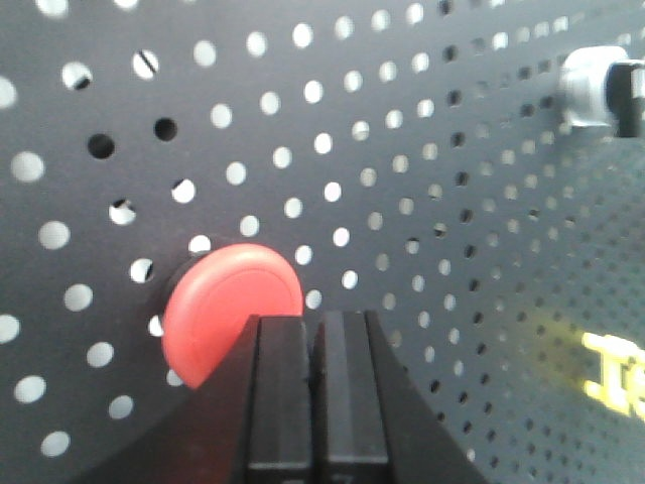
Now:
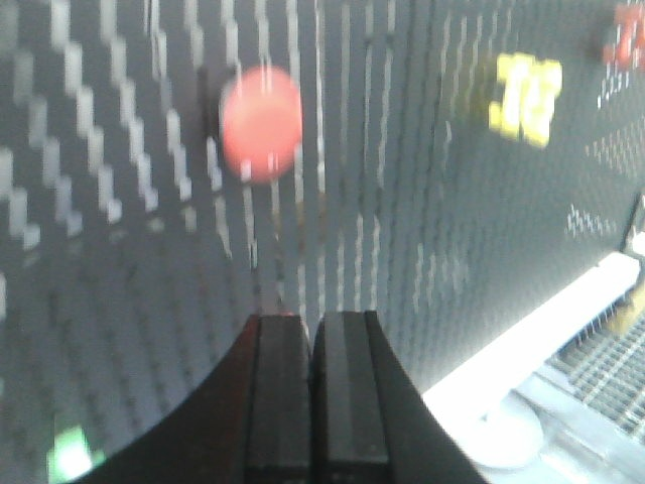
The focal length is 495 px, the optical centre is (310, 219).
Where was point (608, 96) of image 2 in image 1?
out of view
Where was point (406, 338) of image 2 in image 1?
out of view
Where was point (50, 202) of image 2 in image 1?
out of view
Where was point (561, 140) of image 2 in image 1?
out of view
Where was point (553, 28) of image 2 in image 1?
[635, 271]
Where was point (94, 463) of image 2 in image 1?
out of view
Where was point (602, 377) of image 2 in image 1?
out of view
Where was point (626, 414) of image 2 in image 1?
out of view
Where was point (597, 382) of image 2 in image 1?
out of view
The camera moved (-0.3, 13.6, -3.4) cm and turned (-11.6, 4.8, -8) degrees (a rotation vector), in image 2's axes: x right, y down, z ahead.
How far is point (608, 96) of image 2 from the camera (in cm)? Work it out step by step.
Same point in image 1: out of view, so can't triangulate
Depth by eye ≈ 47.6 cm
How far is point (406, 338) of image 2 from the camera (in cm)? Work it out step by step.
Same point in image 1: out of view, so can't triangulate
Depth by eye ≈ 41.3 cm
